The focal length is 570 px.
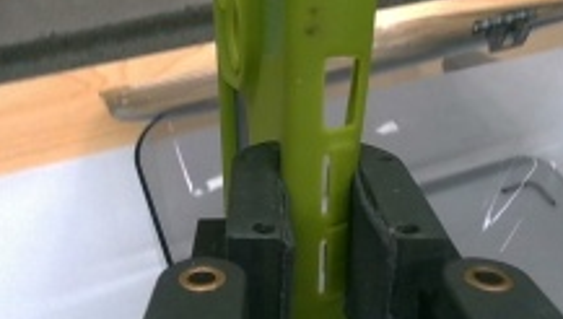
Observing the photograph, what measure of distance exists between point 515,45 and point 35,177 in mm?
248

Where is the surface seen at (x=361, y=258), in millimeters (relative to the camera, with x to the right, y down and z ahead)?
(13, 16, 90)

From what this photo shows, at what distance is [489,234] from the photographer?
0.293m

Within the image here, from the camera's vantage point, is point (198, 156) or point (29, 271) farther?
point (29, 271)

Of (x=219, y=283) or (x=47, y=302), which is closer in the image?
(x=219, y=283)

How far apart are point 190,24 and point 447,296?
1409mm

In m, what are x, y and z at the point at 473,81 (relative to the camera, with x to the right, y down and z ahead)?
(0.091, -0.037, 0.272)

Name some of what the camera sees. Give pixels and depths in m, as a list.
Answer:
- case (304,42): 0.087 m
- box (546,159): 0.327 m

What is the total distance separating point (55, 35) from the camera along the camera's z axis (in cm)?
135.9

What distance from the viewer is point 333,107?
94mm

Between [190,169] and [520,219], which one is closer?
[190,169]

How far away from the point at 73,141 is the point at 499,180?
9.83 inches

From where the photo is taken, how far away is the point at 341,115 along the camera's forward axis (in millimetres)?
94

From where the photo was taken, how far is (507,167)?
32.2 cm

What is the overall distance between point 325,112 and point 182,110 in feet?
0.392

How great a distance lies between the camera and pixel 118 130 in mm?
347

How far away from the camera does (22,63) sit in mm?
1291

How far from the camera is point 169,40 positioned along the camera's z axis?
136.9cm
